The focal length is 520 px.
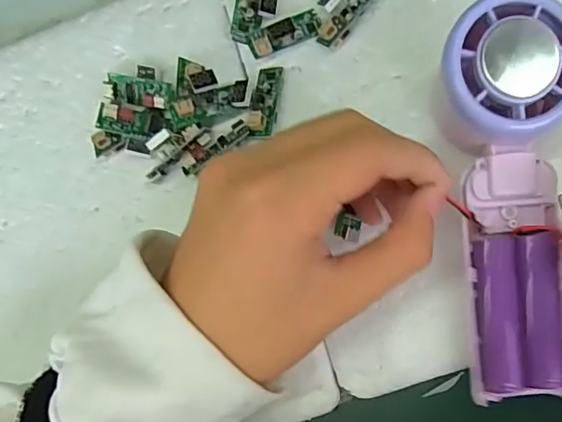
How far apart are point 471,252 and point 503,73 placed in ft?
0.24

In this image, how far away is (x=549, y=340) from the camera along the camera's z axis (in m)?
0.20

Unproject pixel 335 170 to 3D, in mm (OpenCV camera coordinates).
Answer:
(19, -13, 173)

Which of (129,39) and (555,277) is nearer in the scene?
(555,277)

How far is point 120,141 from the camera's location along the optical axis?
297 millimetres

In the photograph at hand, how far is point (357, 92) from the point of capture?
27.1 centimetres

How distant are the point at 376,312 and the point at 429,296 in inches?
1.07

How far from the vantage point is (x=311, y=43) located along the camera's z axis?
28.1cm

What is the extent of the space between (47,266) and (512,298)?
23.5cm

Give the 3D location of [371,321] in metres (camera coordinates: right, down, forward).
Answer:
(0.044, 0.054, 0.243)

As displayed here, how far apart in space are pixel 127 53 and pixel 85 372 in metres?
0.19

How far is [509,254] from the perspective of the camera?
8.10 inches

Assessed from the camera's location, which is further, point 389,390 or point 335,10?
point 335,10

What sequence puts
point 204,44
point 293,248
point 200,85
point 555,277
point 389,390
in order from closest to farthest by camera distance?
1. point 293,248
2. point 555,277
3. point 389,390
4. point 200,85
5. point 204,44

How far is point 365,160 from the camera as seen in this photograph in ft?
0.58

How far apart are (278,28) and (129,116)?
0.286 ft

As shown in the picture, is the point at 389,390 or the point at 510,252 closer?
the point at 510,252

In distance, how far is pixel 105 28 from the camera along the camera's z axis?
0.32 m

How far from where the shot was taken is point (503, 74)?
189mm

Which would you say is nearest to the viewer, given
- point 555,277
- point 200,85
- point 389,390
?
point 555,277

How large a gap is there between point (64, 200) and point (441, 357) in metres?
0.21

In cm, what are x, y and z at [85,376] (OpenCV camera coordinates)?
(-6.5, 5.8, 19.3)

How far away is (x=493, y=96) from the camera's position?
18.9 cm
